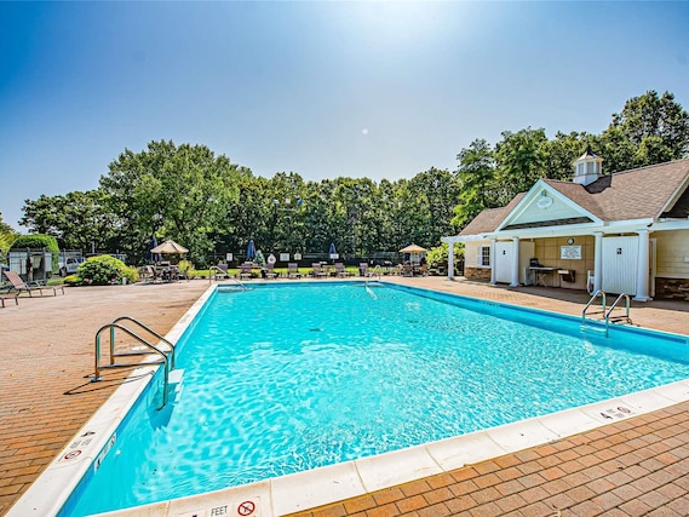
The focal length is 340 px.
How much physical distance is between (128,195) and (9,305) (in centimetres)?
2210

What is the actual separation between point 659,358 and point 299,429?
20.3 ft

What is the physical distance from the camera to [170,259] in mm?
23750

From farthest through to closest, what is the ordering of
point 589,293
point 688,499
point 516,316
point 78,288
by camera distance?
1. point 78,288
2. point 589,293
3. point 516,316
4. point 688,499

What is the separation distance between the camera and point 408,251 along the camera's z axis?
21661 millimetres

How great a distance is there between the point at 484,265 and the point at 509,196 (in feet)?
46.4

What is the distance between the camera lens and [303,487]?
2208mm

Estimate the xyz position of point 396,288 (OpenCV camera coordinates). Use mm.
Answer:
(2514, 1460, 16581)

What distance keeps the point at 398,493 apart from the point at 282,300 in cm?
1127

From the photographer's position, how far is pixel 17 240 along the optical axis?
2005cm

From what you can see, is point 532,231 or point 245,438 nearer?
point 245,438

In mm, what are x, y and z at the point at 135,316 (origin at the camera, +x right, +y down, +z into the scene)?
(-4845, 1347, 7966)

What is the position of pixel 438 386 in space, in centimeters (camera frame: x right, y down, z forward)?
(136, 184, 494)

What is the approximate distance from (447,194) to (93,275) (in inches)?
1133

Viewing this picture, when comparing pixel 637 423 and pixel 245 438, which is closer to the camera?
pixel 637 423

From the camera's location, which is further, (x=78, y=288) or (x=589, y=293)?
(x=78, y=288)

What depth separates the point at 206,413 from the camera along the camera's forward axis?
4240 mm

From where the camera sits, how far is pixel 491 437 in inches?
111

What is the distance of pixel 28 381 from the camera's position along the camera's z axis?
4.05m

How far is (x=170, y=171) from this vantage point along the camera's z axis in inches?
1031

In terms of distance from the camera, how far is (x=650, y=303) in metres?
9.85

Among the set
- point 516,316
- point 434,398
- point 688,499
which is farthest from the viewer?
point 516,316

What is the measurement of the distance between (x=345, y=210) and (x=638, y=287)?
22.6 meters
